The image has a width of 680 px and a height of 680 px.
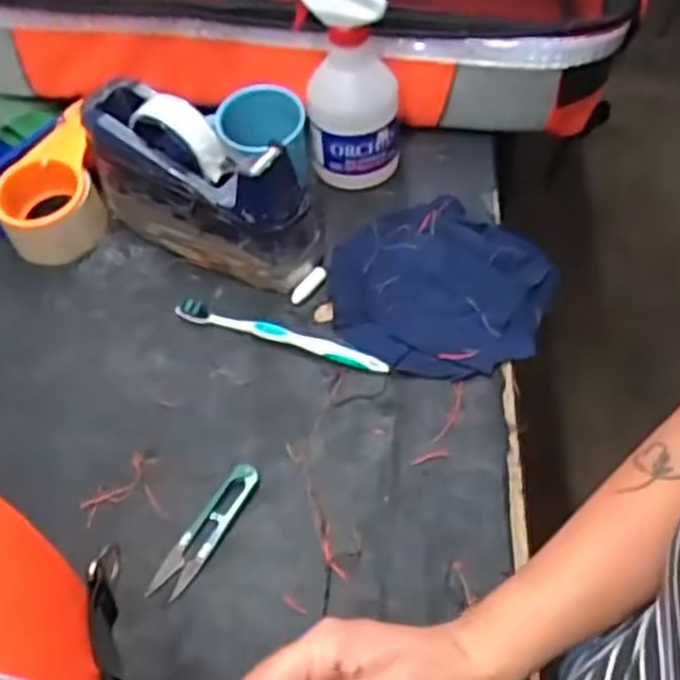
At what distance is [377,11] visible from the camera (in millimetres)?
577

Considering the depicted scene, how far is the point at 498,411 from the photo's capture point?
55.7cm

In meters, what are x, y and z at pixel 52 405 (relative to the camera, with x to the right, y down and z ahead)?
(-0.217, 0.050, 0.580)

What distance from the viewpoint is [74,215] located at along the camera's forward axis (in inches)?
26.64

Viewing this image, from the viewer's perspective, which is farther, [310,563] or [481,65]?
[481,65]

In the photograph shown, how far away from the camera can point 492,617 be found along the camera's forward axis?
37.1 centimetres

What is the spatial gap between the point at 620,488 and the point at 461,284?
0.26 m

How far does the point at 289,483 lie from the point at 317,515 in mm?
32

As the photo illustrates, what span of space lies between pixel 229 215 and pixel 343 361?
5.56 inches

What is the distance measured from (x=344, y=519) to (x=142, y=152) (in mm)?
324

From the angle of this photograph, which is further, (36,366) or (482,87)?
(482,87)

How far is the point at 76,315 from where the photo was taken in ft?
2.07

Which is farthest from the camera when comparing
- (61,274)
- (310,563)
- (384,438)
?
(61,274)

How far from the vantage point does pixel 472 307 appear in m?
0.61

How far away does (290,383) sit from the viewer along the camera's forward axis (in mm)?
586

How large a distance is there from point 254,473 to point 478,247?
26.0cm

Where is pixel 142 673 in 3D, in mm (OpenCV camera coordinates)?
(-120, 203, 474)

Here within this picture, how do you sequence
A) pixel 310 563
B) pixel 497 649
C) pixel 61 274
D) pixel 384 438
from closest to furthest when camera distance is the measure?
1. pixel 497 649
2. pixel 310 563
3. pixel 384 438
4. pixel 61 274

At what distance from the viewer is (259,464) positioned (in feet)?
1.78

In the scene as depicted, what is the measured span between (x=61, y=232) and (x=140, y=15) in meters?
0.20

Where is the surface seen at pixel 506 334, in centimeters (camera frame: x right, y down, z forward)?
(12.7, -0.4, 59.0)

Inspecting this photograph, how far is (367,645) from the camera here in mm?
351

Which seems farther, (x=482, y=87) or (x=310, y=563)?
(x=482, y=87)
